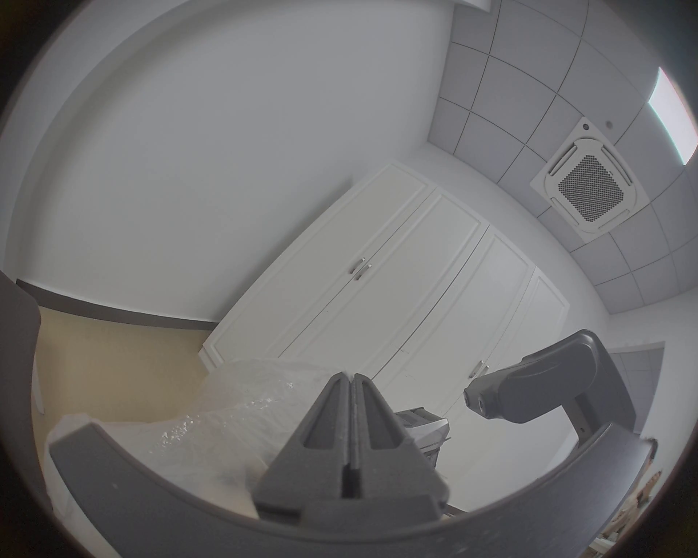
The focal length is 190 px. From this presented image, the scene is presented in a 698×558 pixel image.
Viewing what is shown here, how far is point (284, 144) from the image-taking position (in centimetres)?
73.3

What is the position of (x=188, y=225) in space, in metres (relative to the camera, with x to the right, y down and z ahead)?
(-0.694, -0.236, 0.648)

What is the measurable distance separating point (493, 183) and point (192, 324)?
3.010m

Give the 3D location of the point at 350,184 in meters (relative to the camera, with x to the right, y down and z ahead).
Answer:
(0.025, -0.744, 1.362)

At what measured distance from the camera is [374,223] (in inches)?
39.46

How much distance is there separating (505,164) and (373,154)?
1404 mm

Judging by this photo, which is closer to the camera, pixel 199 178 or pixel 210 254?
pixel 199 178

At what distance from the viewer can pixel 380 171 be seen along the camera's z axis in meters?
1.095

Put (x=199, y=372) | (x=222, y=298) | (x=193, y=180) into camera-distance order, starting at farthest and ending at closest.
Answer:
1. (x=222, y=298)
2. (x=199, y=372)
3. (x=193, y=180)

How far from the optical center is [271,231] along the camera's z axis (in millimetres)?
1101

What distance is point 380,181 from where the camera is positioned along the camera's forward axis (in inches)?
42.21

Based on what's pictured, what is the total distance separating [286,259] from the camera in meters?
1.006

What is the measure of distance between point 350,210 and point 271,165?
48.6 cm

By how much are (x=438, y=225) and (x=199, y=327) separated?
167.1 cm

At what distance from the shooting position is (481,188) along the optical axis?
5.180 ft

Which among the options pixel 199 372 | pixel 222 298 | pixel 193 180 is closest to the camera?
pixel 193 180

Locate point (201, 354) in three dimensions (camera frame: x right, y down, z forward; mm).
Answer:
(-904, 462, 930)

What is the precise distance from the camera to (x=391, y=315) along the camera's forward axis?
34.34 inches

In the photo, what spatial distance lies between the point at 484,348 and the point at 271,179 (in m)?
1.358

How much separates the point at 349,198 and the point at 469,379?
3.837 ft

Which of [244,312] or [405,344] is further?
[244,312]

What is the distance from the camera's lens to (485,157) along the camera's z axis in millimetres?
1456
